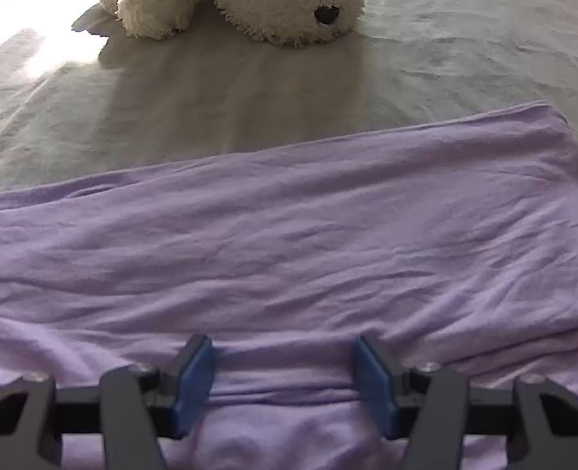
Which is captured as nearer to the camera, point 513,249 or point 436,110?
point 513,249

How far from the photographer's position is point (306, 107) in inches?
10.86

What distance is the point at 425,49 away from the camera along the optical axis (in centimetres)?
33.7

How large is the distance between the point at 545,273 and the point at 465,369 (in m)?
0.059

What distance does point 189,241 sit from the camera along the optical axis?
0.195m

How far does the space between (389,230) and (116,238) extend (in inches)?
4.55

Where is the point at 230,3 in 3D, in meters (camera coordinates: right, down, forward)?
(-0.043, -0.171, 0.327)

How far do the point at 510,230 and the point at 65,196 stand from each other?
0.694 feet

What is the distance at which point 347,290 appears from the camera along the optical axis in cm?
17.9

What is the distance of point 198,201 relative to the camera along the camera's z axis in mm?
209

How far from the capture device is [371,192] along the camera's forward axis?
214mm

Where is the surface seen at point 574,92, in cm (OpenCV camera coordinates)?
(21.2, -10.5, 30.1)

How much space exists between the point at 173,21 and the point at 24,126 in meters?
0.142

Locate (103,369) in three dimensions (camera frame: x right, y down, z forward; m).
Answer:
(-0.064, 0.046, 0.153)

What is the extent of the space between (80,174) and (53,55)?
0.178m

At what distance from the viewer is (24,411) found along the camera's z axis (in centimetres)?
7.3

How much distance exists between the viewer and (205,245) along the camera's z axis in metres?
0.194

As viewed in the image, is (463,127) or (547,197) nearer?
(547,197)

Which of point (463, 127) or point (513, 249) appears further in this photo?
point (463, 127)

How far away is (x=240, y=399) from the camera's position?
0.491 feet

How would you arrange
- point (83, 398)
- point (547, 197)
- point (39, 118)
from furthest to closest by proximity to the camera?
point (39, 118) > point (547, 197) > point (83, 398)

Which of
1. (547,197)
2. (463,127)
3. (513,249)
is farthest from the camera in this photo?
(463,127)

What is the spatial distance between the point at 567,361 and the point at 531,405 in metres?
0.100
